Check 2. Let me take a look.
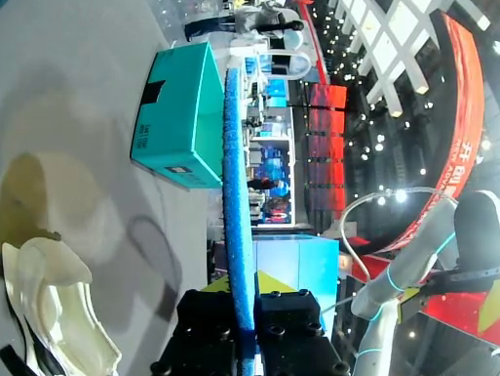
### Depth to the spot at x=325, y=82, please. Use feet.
approx. 21.8 feet

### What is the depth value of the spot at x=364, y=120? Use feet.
approx. 19.8 feet

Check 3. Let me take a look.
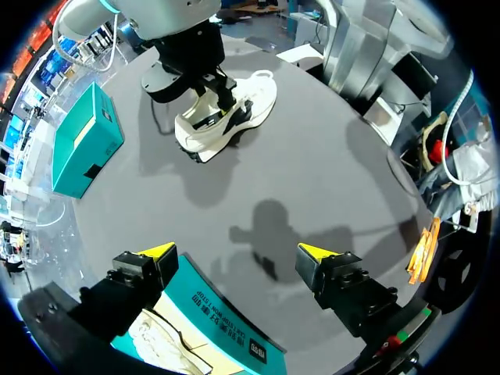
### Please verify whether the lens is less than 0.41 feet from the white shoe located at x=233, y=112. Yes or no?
no

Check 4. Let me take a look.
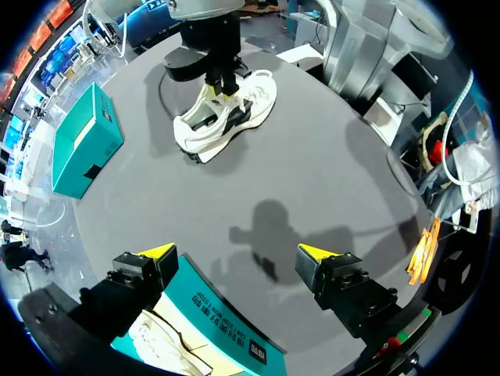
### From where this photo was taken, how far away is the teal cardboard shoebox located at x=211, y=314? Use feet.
approx. 0.7 feet

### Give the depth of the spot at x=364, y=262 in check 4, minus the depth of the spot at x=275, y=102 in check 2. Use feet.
-21.8 feet

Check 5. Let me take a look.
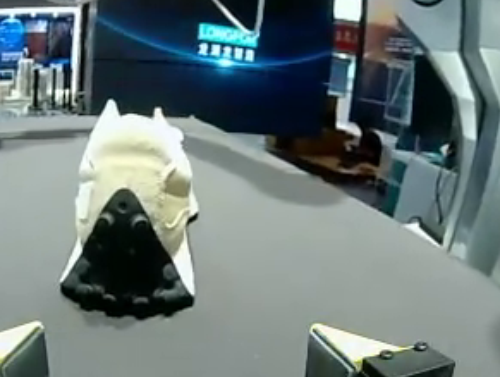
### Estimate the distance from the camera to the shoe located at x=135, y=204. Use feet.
approx. 0.6 feet

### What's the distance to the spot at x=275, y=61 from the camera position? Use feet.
approx. 8.9 feet

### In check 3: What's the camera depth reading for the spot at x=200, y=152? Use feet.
approx. 1.1 feet

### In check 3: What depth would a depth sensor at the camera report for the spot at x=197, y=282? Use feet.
approx. 0.9 feet

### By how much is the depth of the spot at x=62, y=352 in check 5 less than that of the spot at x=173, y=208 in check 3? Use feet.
0.6 feet

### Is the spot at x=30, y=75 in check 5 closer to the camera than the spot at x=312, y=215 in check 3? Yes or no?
no

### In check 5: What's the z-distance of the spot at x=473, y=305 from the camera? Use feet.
approx. 0.9 feet

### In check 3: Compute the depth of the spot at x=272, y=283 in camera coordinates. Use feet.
approx. 1.0 feet

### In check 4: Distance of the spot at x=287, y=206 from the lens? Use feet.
approx. 1.1 feet

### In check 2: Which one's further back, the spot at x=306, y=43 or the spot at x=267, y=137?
the spot at x=267, y=137

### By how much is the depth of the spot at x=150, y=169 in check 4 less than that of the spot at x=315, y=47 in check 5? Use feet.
8.1 feet

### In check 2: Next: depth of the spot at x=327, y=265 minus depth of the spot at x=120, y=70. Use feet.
approx. 6.1 feet

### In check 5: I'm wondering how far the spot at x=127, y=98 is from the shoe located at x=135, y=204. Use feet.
approx. 7.5 feet

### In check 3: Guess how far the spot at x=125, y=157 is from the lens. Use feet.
approx. 1.3 feet

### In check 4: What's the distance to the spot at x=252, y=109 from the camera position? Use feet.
approx. 1.2 feet

